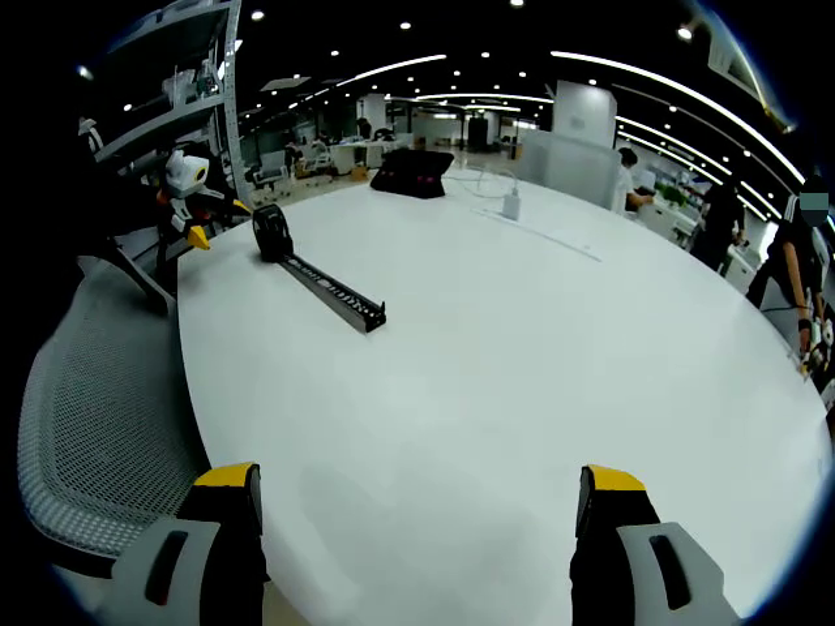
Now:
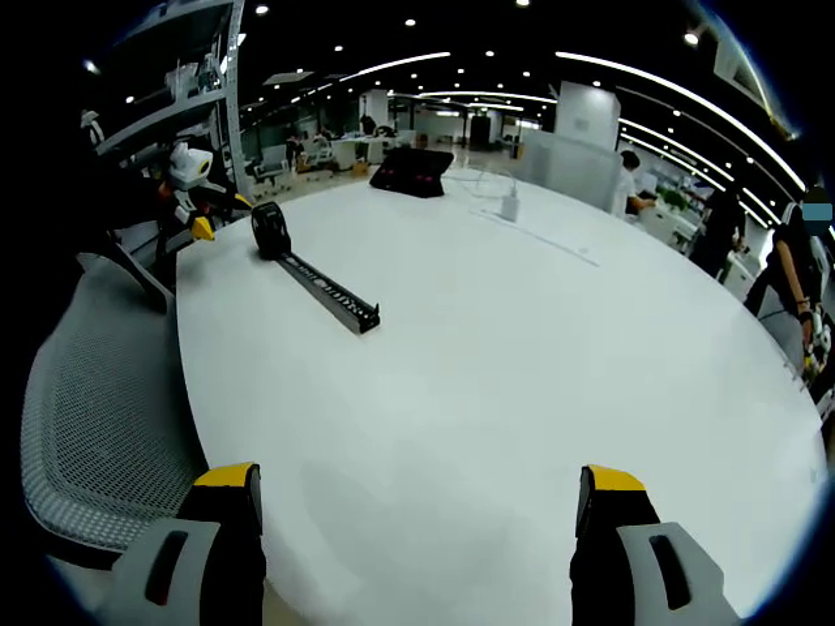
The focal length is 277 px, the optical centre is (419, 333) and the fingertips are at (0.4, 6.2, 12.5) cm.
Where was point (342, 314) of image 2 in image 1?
[347, 314]
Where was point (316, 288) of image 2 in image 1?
[320, 289]
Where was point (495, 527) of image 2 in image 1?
[503, 525]
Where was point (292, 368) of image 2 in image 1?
[297, 369]
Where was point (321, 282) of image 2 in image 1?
[325, 282]
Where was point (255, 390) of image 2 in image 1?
[258, 392]
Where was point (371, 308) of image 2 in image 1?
[376, 306]
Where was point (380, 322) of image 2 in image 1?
[386, 320]
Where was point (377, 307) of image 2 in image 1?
[383, 305]
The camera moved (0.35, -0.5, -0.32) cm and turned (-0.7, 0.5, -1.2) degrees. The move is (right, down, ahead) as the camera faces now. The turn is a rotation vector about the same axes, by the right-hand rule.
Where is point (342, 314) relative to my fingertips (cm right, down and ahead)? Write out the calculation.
In image 1: (347, 314)
Lens distortion: small
Corrected for the turn = (347, 314) rotated by (0.7, -0.5, 1.2) degrees = (345, 309)
Disparity in y = 309 - 314 = -5 px, too small to triangulate
Estimated depth ≈ 27.4 cm
Right of the camera ≈ -7.9 cm
Down from the camera ≈ -1.9 cm
From the fingertips = (right, down, depth) - fingertips = (-7.9, -1.9, 27.4) - (0.4, 6.2, 12.5) = (-8.3, -8.1, 14.9) cm
Between the fingers? no
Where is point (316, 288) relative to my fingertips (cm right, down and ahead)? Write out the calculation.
In image 1: (320, 289)
Lens distortion: small
Corrected for the turn = (320, 289) rotated by (0.7, -0.5, 1.2) degrees = (318, 283)
Disparity in y = 283 - 288 = -5 px, too small to triangulate
Estimated depth ≈ 30.5 cm
Right of the camera ≈ -12.1 cm
Down from the camera ≈ -5.2 cm
From the fingertips = (right, down, depth) - fingertips = (-12.1, -5.2, 30.5) - (0.4, 6.2, 12.5) = (-12.5, -11.4, 18.0) cm
Between the fingers? no
